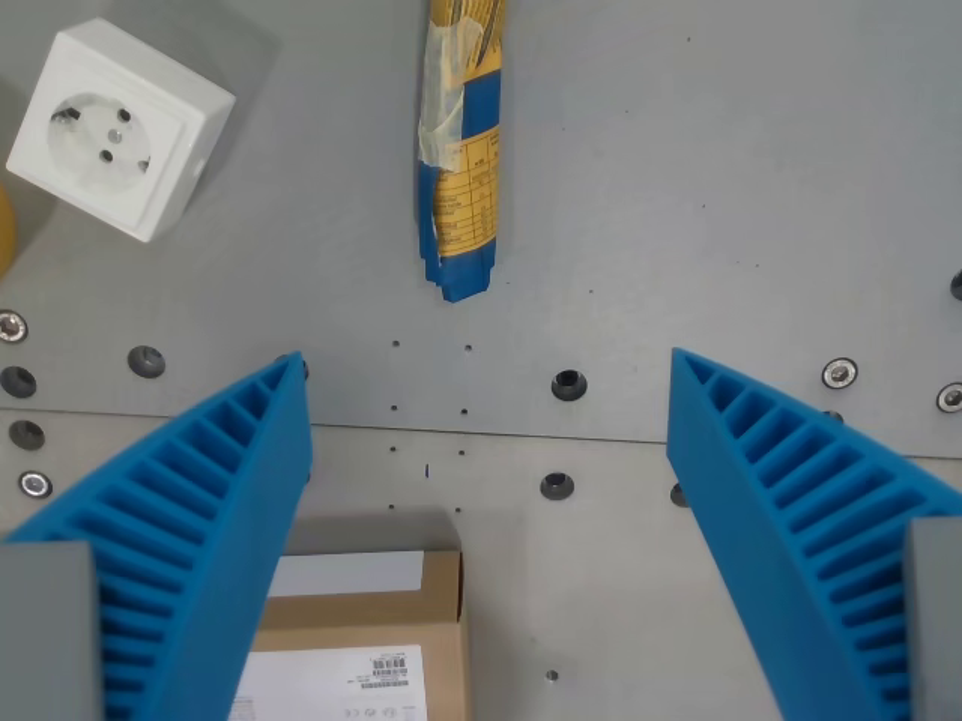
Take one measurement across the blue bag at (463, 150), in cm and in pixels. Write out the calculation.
True span ≈ 3.5 cm
Endpoints: (418, 149), (499, 152)
Apparent span = sqrt((499 - 418)^2 + (152 - 149)^2) = 81 px
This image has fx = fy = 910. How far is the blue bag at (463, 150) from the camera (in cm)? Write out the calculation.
Depth = focal length * true span / apparent span = 910 * 3.5 / 81 = 39.3 cm
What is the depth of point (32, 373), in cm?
45.3
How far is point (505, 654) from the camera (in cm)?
53.5
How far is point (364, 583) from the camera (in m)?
0.47
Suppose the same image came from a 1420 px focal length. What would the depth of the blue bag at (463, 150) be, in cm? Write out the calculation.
Depth = focal length * true span / apparent span = 1420 * 3.5 / 81 = 61.4 cm
